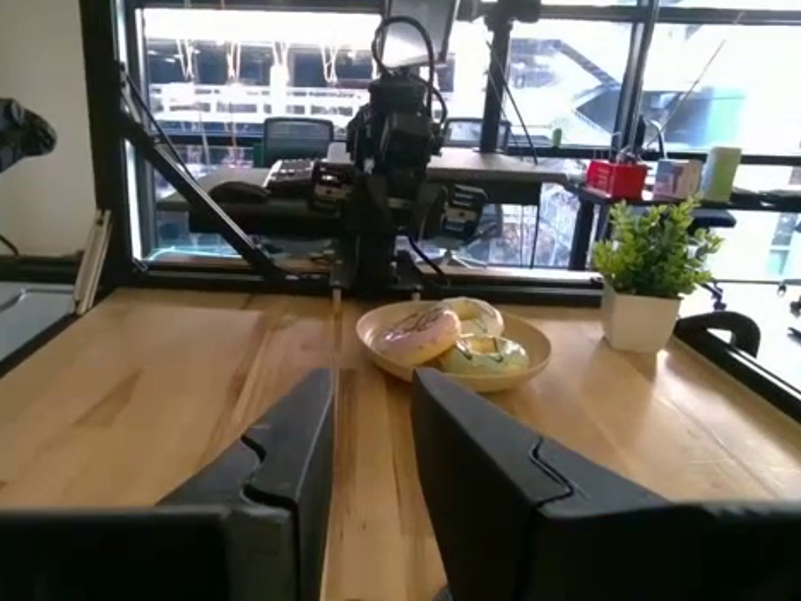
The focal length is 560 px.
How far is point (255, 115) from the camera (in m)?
3.390
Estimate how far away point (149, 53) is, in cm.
332.5
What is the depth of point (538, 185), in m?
1.088
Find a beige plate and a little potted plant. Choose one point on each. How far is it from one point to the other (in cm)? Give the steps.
Beige plate: pixel (377, 321), depth ~ 62.2 cm
Little potted plant: pixel (651, 261), depth ~ 59.0 cm
Gap in the image plane ~ 29.7 cm
Depth gap = 62.2 - 59.0 = 3.2 cm
Total distance = sqrt(gap in the image plane**2 + depth gap**2) = sqrt(29.7**2 + 3.2**2) = 29.9 cm
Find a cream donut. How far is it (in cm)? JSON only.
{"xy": [483, 324], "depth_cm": 59.7}
